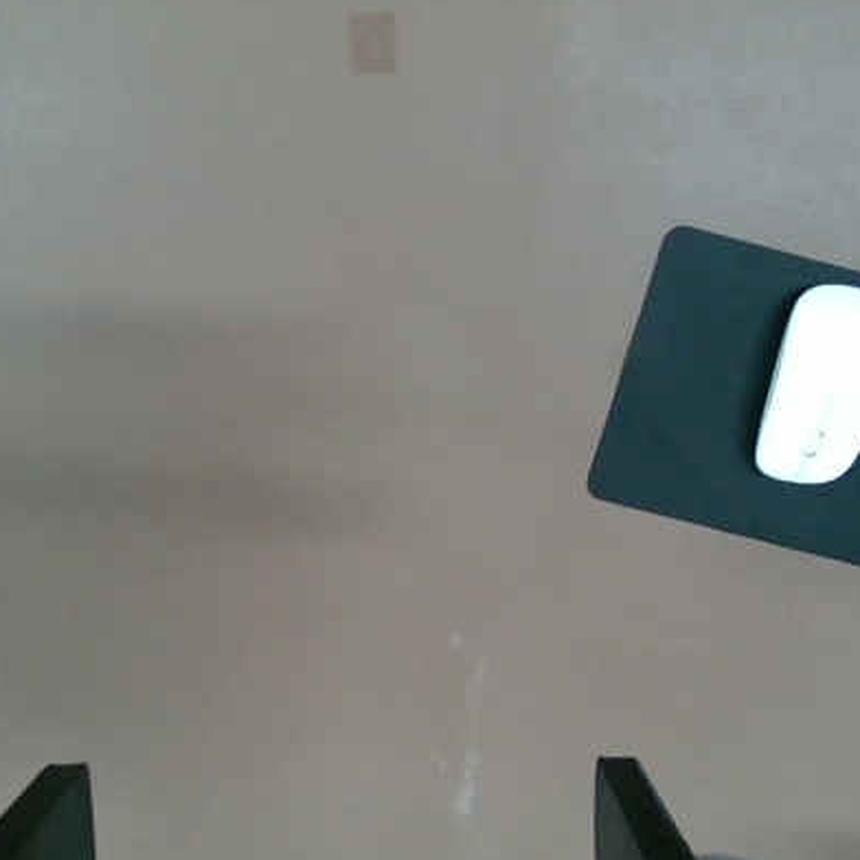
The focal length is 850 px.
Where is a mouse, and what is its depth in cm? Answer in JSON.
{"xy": [841, 330], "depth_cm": 45.1}
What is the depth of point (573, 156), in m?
0.455
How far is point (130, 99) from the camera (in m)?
0.459
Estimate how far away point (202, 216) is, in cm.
47.5
